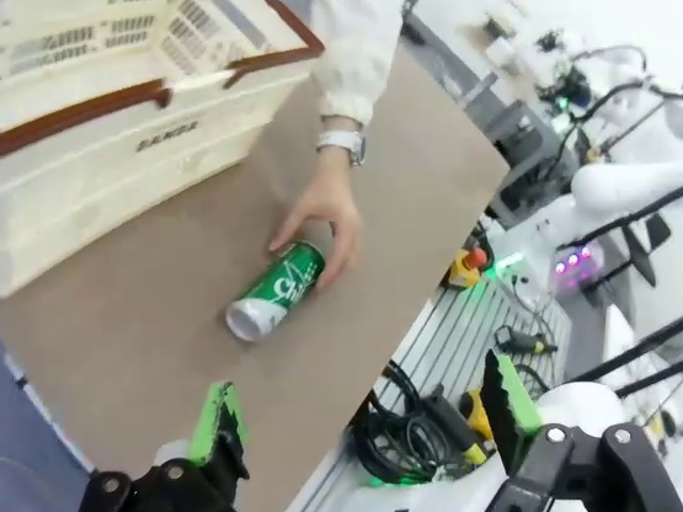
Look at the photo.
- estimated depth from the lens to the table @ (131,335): 0.396 m
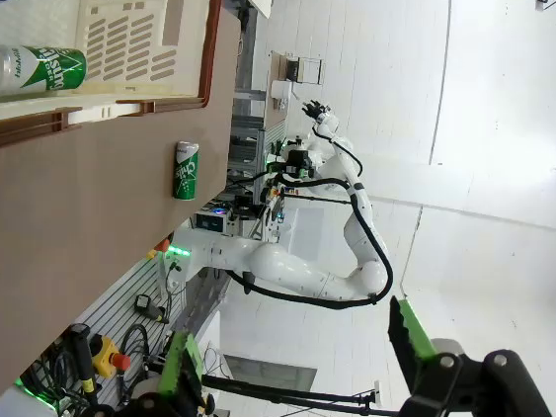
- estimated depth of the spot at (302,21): 3.990 m
